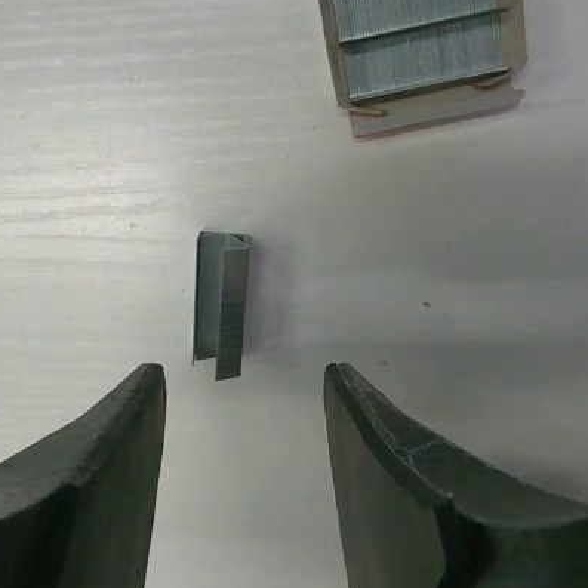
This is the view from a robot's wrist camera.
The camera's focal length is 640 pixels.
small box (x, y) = (422, 19)
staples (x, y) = (221, 305)
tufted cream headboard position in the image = not visible
